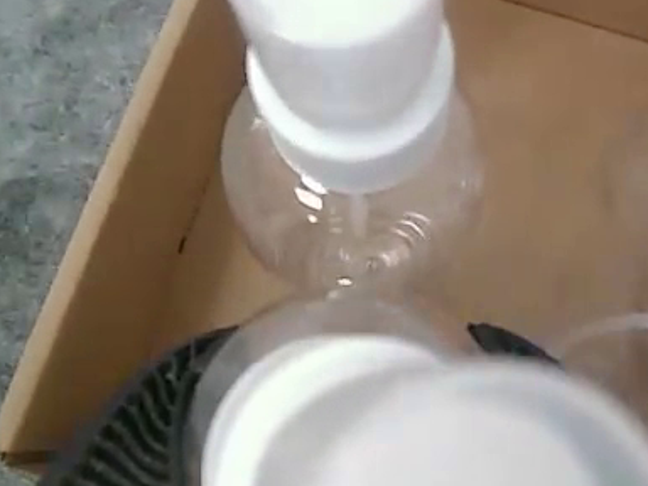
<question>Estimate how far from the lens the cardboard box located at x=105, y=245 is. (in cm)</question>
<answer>I'd estimate 17.0 centimeters.</answer>
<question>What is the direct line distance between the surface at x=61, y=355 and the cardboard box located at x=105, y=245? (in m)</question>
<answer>0.025 meters or so.</answer>
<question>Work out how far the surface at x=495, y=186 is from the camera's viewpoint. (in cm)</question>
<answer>Maybe 20.8 centimeters.</answer>
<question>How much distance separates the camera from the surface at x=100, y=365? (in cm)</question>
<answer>It's 18.5 centimeters away.</answer>
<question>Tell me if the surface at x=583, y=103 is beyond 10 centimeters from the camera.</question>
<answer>Yes.</answer>
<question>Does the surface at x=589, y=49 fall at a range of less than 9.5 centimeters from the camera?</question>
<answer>No.</answer>
